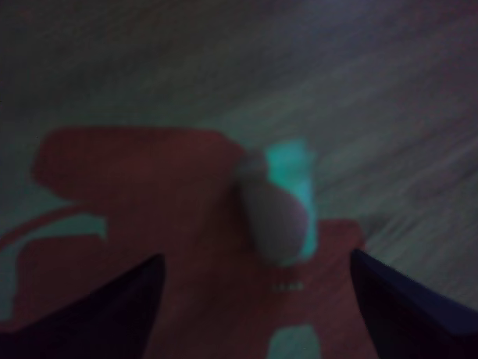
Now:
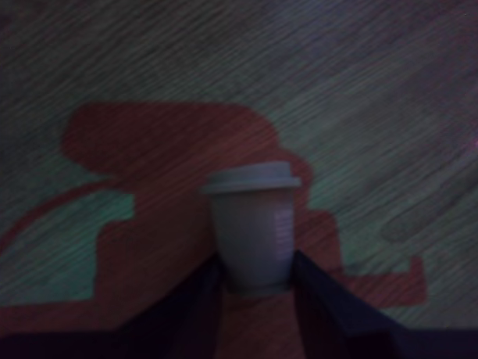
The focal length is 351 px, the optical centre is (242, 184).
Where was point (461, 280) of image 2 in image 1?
[475, 240]
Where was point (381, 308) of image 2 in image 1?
[405, 255]
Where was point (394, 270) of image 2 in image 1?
[418, 223]
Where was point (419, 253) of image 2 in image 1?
[440, 212]
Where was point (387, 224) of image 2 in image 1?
[413, 183]
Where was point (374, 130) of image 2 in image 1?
[406, 101]
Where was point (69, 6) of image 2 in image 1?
out of view
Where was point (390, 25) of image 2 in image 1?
[423, 16]
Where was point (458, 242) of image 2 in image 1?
[473, 206]
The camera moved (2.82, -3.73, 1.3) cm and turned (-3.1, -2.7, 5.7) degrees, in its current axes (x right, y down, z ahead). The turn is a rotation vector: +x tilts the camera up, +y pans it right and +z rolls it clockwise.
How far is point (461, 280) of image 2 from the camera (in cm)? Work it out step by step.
Match in image 1: (475, 240)
Lens distortion: small
Without the rotation = (475, 240) rotated by (3.1, 2.7, -5.7) degrees = (502, 197)
Disparity in y = 197 - 280 = -83 px
Pixels from centre = 197 - 184 = 13 px
Depth = (focal length × move down - pixels from centre × move ahead) / disparity = (351 × (-3.73) - 13 × 1.3) / (-83) = (-1309.23 - 16.9) / (-83) = -1326.13 / (-83) = 16.0 cm
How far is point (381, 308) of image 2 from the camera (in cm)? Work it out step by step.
Match in image 1: (405, 255)
Lens distortion: small
Without the rotation = (405, 255) rotated by (3.1, 2.7, -5.7) degrees = (430, 219)
Disparity in y = 219 - 308 = -89 px
Pixels from centre = 219 - 184 = 35 px
Depth = (focal length × move down - pixels from centre × move ahead) / disparity = (351 × (-3.73) - 35 × 1.3) / (-89) = (-1309.23 - 45.5) / (-89) = -1354.73 / (-89) = 15.2 cm
